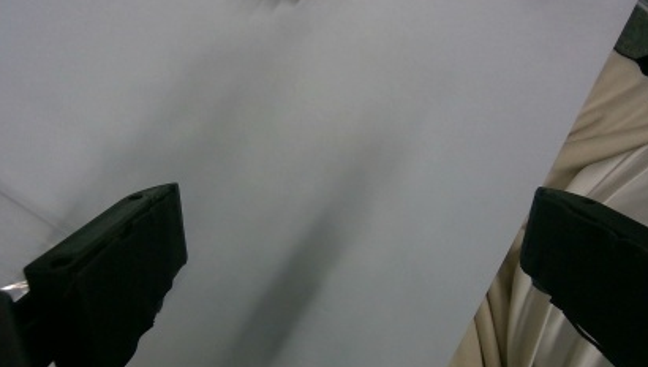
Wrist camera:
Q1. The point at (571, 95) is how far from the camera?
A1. Depth: 216 millimetres.

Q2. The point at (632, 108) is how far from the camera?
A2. Depth: 284 millimetres.

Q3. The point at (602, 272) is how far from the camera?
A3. Depth: 67 millimetres.

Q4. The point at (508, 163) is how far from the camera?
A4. Depth: 204 millimetres.

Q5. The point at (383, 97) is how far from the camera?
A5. Depth: 197 millimetres.

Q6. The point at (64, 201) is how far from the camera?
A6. Depth: 167 millimetres.

